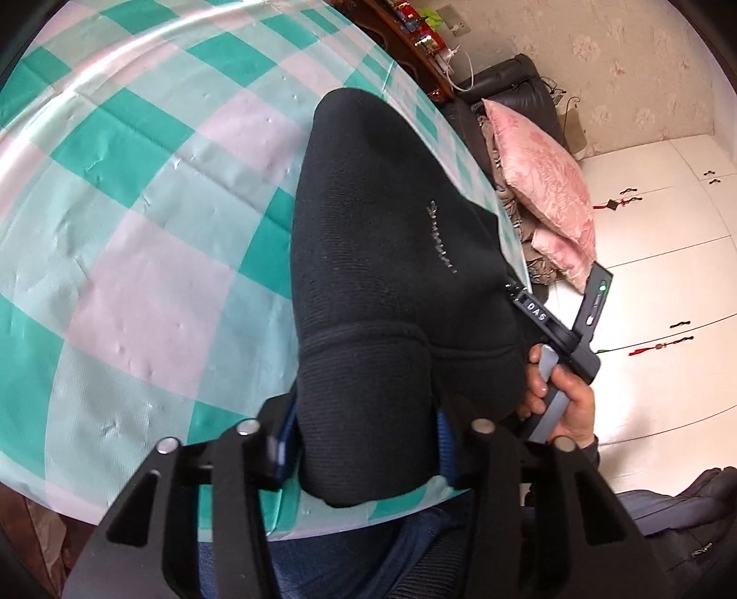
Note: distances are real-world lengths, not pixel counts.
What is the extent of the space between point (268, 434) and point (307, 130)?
0.645ft

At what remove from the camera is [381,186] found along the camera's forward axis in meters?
0.14

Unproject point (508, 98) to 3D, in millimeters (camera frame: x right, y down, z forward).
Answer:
(602, -869, 860)

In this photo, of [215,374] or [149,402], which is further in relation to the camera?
[215,374]

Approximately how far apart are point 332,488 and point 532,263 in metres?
1.14

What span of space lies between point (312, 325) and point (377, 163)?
9.5 cm

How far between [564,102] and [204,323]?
1.57m

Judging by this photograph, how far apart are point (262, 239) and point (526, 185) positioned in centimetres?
81.7

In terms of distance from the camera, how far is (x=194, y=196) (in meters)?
0.11

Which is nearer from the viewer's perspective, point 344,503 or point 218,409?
point 344,503

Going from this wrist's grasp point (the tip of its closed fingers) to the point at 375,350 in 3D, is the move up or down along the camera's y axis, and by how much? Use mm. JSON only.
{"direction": "up", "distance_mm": 19}

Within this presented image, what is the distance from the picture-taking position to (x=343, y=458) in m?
0.08

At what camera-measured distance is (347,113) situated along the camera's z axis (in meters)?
0.14

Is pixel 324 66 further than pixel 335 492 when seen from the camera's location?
Yes

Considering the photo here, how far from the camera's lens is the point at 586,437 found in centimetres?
23.7

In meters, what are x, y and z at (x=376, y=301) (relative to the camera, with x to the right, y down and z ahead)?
(0.003, -0.001, 0.100)

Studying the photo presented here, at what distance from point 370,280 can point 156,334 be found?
3.48 inches

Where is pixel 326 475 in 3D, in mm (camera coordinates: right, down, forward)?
(-13, 56, 80)

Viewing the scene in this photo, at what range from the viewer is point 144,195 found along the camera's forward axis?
0.303 ft

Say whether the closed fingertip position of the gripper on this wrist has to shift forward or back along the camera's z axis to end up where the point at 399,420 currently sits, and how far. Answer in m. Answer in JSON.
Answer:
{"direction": "back", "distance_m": 0.042}

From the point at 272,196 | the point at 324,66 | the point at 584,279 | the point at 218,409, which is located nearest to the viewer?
the point at 218,409

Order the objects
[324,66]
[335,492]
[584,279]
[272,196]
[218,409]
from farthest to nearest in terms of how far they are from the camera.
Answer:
[584,279] > [324,66] > [272,196] > [218,409] > [335,492]

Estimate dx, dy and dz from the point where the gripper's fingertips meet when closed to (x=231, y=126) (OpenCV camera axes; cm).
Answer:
(-8.0, -14.0, 0.1)

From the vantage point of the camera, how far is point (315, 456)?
3.25 inches

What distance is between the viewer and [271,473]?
0.07m

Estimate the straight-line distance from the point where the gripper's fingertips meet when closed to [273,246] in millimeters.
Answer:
81

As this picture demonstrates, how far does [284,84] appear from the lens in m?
0.17
